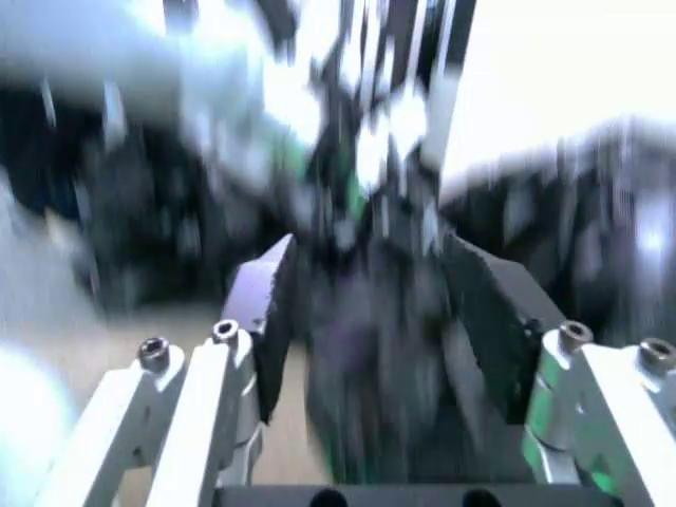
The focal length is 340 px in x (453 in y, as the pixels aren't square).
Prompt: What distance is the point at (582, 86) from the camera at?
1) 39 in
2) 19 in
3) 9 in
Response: 2)

